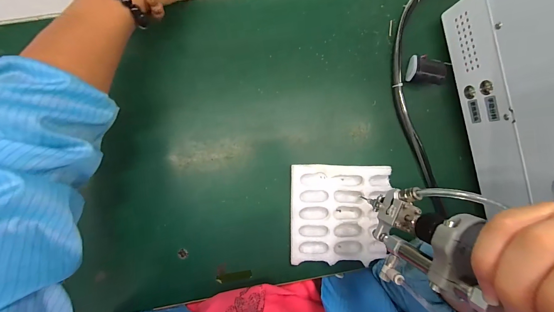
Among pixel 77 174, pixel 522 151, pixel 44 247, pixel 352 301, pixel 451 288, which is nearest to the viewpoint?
pixel 451 288

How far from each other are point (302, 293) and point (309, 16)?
1.288 ft

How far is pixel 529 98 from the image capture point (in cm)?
26.5

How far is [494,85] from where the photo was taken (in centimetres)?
29.7

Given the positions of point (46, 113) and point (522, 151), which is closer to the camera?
point (46, 113)

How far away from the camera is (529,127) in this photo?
27.1cm

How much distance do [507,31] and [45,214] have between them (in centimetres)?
45.3

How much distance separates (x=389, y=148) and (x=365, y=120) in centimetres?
5.1

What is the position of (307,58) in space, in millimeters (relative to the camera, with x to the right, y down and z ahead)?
(42, -133, 355)

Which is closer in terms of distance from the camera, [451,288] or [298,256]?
[451,288]

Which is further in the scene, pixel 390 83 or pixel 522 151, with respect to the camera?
pixel 390 83

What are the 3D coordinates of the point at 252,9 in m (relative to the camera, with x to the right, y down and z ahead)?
(-0.032, -0.193, 0.343)

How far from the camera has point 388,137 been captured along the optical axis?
36.3cm

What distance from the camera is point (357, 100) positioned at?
1.186 ft

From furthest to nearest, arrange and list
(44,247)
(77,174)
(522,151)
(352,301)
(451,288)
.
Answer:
(352,301), (522,151), (77,174), (44,247), (451,288)

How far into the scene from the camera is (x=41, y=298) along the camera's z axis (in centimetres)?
17.4

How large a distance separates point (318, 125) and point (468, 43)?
20.5 centimetres

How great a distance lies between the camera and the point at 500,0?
10.54 inches

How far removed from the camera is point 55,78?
214mm

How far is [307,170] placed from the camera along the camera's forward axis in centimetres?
34.2

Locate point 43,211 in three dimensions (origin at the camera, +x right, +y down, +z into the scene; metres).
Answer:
(-0.175, 0.042, 0.195)

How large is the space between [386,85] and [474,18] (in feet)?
0.38

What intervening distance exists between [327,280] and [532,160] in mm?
277
